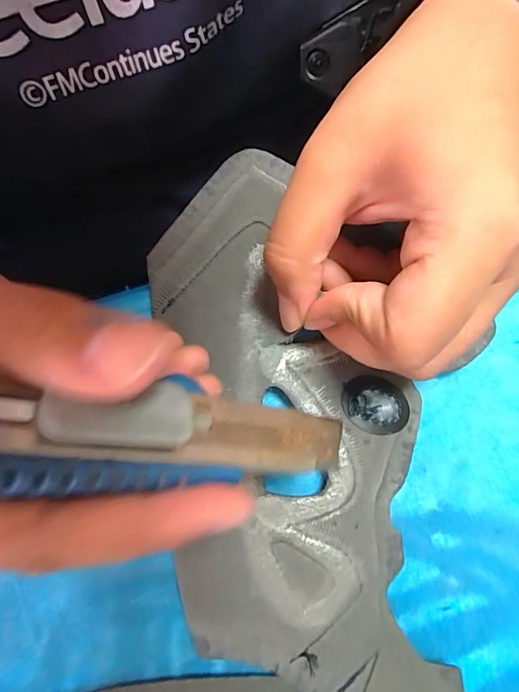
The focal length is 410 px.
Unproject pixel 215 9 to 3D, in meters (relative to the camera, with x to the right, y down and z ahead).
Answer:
(-0.018, -0.134, 0.167)

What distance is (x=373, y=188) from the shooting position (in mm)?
119

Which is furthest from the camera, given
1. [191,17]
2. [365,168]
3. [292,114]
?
[292,114]

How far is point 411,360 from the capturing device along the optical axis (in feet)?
0.370

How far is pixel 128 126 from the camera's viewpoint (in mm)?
197

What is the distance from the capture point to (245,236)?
0.162 meters

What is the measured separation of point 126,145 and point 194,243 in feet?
0.266

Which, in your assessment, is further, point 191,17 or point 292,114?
point 292,114

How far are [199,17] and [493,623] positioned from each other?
0.824ft

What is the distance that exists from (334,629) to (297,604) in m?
0.015

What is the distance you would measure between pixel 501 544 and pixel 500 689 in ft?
0.160

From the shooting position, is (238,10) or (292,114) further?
(292,114)

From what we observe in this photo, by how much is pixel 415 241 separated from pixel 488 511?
10.4 cm

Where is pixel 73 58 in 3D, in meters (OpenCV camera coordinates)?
(-0.077, -0.119, 0.172)

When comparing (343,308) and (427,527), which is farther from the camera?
(427,527)

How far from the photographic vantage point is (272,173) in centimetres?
16.5

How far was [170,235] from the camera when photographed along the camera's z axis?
162 mm

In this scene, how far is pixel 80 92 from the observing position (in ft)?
0.590

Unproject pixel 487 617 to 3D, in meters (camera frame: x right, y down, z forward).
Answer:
(0.080, 0.096, 0.146)

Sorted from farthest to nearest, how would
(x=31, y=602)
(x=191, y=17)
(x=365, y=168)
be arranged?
1. (x=191, y=17)
2. (x=31, y=602)
3. (x=365, y=168)

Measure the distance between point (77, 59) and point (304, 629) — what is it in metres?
0.233

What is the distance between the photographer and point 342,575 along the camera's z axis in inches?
5.40

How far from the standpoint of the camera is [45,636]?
13.6cm
